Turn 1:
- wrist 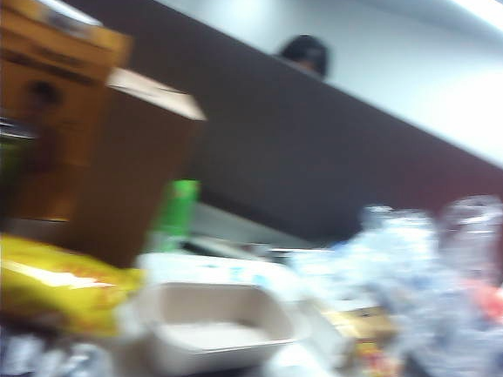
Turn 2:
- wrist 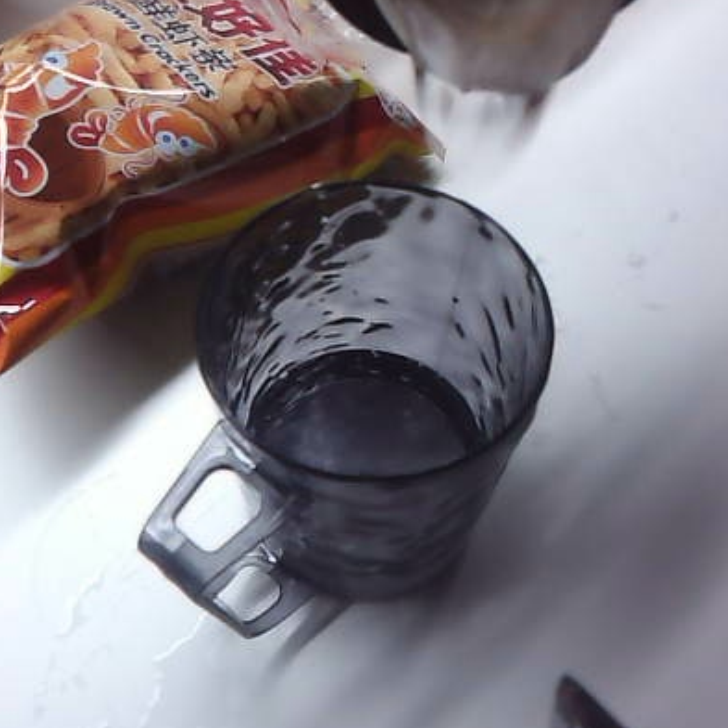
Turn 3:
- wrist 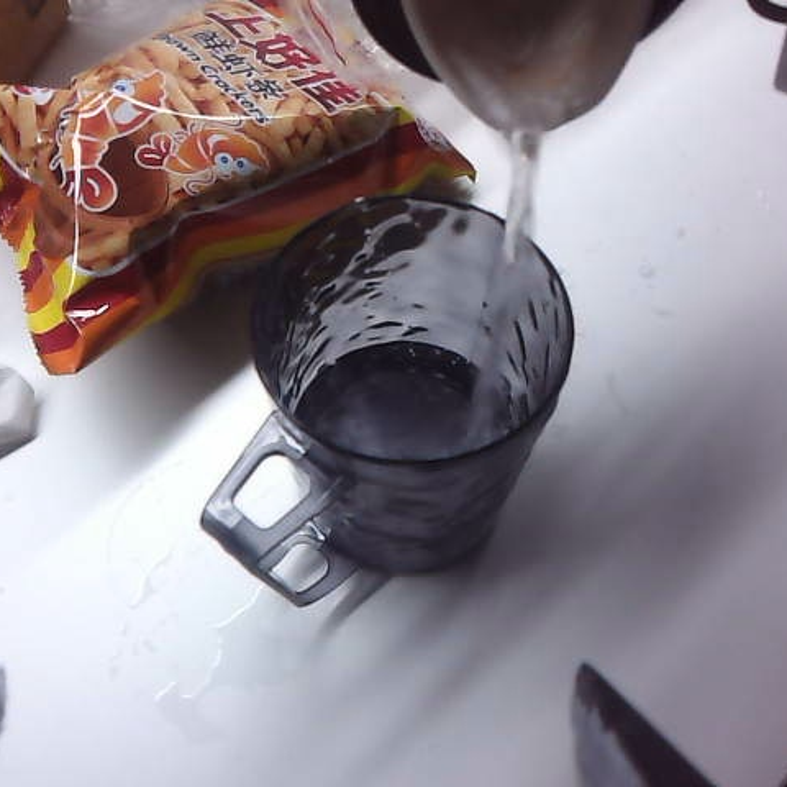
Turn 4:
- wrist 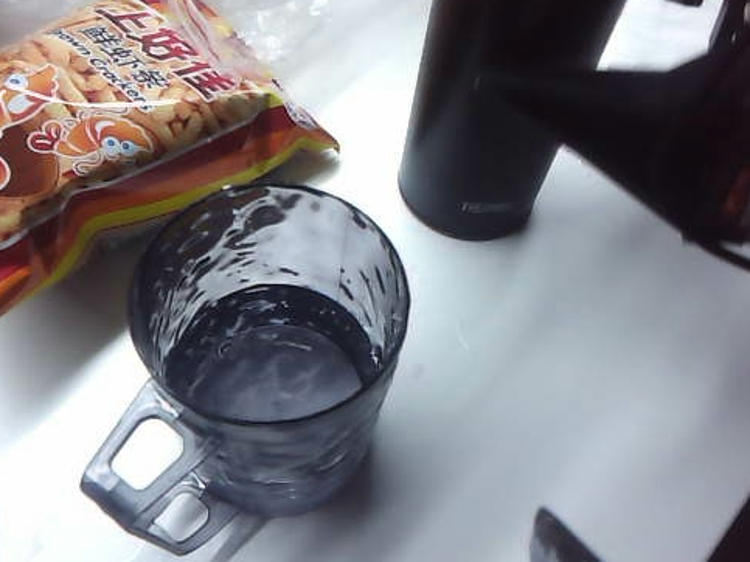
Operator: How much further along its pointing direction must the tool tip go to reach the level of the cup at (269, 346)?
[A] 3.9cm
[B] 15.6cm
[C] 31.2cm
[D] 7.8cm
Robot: B
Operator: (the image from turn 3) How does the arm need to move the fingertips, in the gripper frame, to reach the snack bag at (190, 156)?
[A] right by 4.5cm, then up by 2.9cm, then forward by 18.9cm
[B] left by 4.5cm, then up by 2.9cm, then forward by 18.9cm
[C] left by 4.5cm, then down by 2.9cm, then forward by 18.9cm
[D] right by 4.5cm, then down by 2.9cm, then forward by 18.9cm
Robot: B
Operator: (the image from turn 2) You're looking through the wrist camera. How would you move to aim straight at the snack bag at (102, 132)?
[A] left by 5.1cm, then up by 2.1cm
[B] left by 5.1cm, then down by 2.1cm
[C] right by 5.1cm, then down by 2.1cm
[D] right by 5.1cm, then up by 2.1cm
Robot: A
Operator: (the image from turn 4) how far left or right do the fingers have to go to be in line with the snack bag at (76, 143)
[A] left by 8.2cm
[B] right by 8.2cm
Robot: A
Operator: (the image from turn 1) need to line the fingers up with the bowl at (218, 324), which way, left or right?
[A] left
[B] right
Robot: A
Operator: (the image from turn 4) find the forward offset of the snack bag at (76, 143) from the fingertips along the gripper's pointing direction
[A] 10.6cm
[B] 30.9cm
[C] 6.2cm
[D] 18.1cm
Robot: D
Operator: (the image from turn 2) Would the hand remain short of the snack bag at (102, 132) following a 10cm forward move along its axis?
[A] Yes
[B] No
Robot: A
